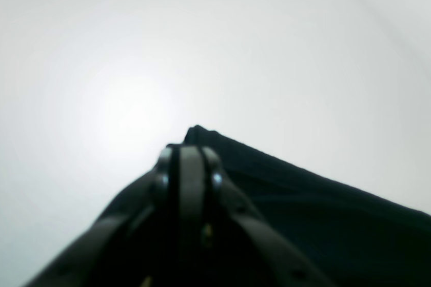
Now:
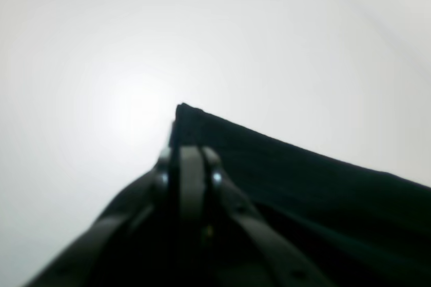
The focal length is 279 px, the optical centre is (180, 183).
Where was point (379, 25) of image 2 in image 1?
[403, 44]
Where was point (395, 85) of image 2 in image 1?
[421, 112]
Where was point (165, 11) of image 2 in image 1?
[165, 16]
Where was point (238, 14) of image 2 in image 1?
[250, 24]
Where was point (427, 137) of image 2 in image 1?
out of view
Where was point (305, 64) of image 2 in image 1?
[324, 85]
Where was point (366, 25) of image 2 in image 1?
[389, 43]
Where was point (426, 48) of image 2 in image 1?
out of view
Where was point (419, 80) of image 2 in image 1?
out of view
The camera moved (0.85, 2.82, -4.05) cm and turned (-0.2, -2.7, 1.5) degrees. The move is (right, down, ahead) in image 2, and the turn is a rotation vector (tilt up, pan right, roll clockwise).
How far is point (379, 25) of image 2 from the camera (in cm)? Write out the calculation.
Same point in image 1: (403, 44)
Lens distortion: small
With the camera's turn undone = (403, 44) rotated by (0.2, 2.7, -1.5) degrees = (422, 31)
Parallax in x = 422 - 379 = 43 px
Pixels from centre = 422 - 180 = 242 px
Depth = (focal length * move right - pixels from centre * move ahead) / parallax = (279 * 0.85 - 242 * (-4.05)) / 43 = (237.15 - (-980.1)) / 43 = 1217.25 / 43 = 28.3 cm
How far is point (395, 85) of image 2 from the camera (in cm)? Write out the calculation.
Same point in image 1: (421, 112)
Lens distortion: small
With the camera's turn undone = (421, 112) rotated by (0.2, 2.7, -1.5) degrees = (443, 101)
Parallax in x = 443 - 395 = 48 px
Pixels from centre = 443 - 180 = 263 px
Depth = (focal length * move right - pixels from centre * move ahead) / parallax = (279 * 0.85 - 263 * (-4.05)) / 48 = (237.15 - (-1065.15)) / 48 = 1302.3 / 48 = 27.1 cm
